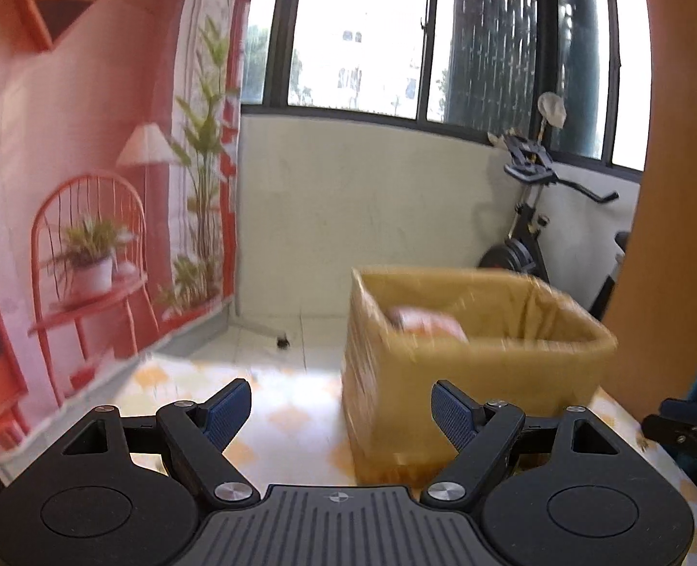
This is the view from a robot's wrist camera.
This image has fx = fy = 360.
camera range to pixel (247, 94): 4.9 ft
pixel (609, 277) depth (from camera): 3.0 ft
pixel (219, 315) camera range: 4.9 ft
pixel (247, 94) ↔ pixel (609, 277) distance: 5.5 ft
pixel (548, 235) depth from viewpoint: 5.1 ft
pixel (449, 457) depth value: 1.1 ft
